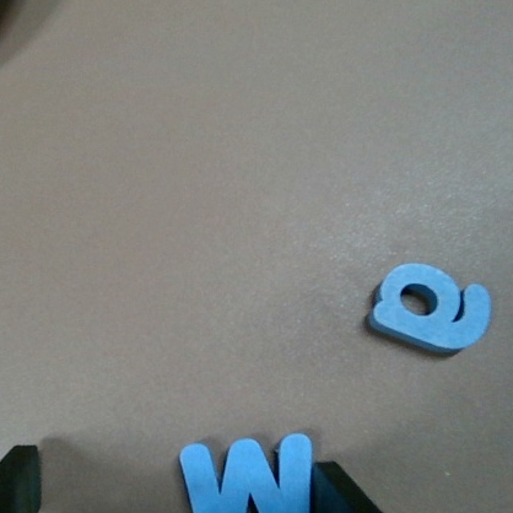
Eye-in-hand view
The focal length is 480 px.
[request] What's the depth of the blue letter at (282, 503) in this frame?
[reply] Roughly 137 millimeters.
